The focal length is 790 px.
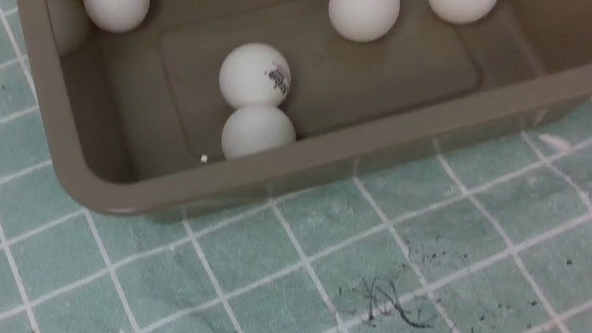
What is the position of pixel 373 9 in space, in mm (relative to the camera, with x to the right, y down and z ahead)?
(42, -86, 446)

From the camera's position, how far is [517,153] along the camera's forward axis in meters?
0.44

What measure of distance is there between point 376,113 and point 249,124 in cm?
8.0

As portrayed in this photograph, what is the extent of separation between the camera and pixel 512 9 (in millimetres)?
485

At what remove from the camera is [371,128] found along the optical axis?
0.35 m

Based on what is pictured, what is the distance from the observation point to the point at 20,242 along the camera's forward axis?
0.41m

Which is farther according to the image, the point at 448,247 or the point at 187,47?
the point at 187,47

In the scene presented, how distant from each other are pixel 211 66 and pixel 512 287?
0.670 ft

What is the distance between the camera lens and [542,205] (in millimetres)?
427

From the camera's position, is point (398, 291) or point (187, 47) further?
point (187, 47)

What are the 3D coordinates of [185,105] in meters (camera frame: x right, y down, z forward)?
(-0.063, -0.035, 0.449)

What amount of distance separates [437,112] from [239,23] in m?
0.17

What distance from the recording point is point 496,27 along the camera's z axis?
48.5 centimetres

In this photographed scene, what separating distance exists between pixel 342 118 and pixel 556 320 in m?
0.15

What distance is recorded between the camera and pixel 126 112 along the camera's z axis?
44.6 cm

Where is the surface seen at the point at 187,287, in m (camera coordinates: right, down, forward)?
(-0.055, 0.062, 0.397)

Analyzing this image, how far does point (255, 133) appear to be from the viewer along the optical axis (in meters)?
0.41

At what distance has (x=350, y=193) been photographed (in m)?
0.43

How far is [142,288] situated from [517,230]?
194 millimetres

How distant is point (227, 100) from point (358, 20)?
85 mm

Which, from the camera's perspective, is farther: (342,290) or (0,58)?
(0,58)
